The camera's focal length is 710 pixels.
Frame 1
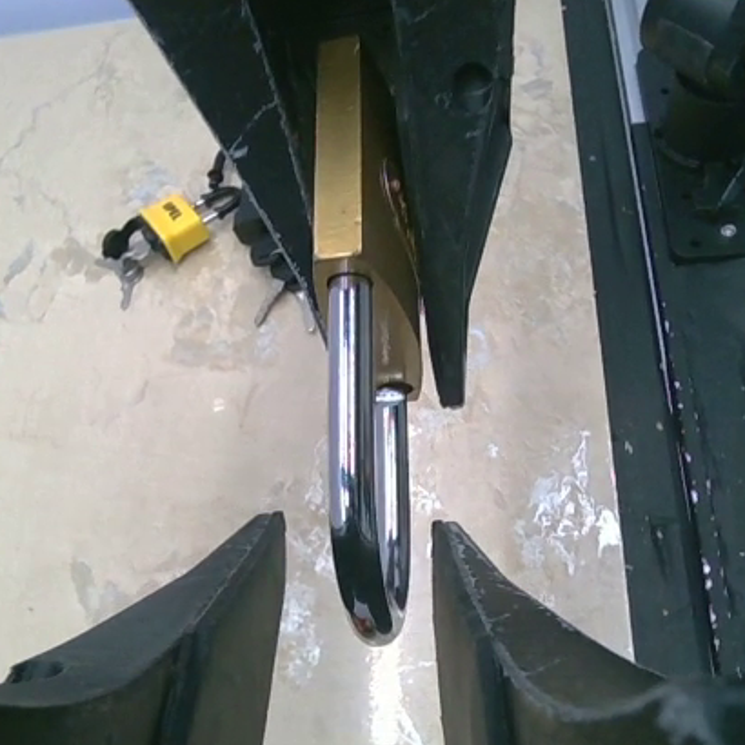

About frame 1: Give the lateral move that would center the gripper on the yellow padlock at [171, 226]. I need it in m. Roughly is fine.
Left: 0.15 m.

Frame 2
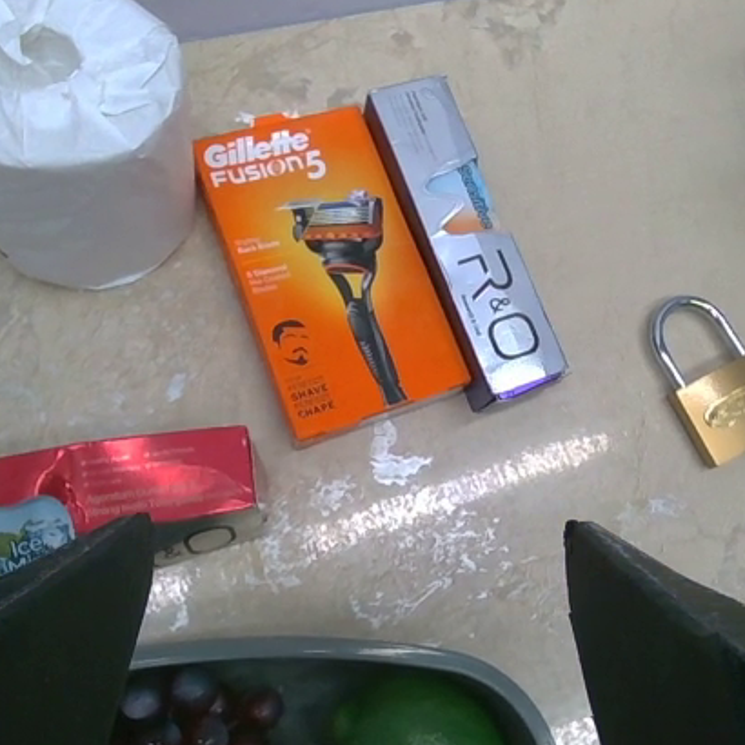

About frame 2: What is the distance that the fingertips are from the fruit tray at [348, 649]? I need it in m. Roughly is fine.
Around 0.17 m.

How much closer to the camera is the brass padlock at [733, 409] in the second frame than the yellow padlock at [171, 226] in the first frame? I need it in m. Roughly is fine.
0.10 m.

